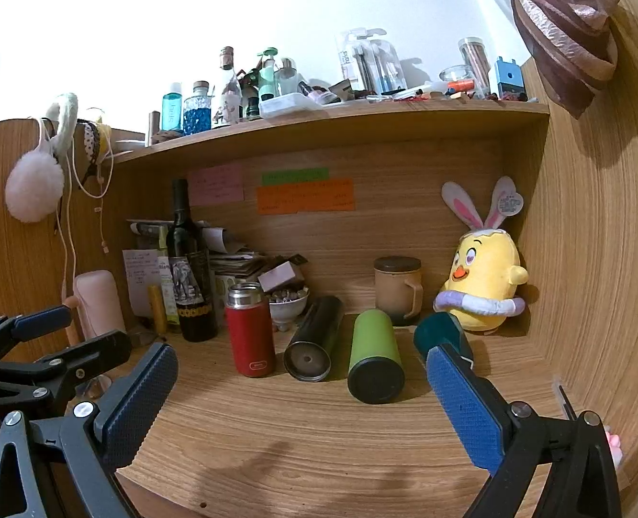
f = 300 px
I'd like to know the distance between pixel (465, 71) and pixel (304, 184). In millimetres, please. 387 millimetres
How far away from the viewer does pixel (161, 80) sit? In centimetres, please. 62.4 centimetres
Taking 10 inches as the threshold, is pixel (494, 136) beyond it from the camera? yep
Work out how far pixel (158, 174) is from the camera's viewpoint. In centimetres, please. 63.2 centimetres
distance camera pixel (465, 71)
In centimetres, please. 37.3 centimetres
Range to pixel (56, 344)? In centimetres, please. 34.9 centimetres
